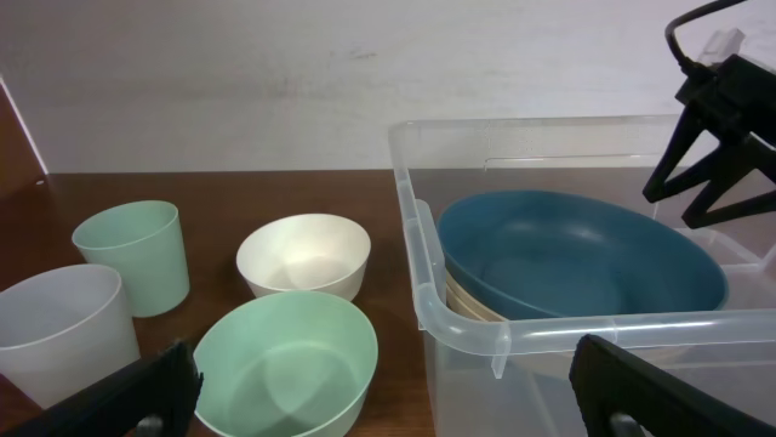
- Does the left side of the frame lie nearer to the pale green cup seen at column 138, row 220 than the right side does?
- yes
- Gust hitting the pale green cup on its centre-facing side: would it move right or left in the photo?
- left
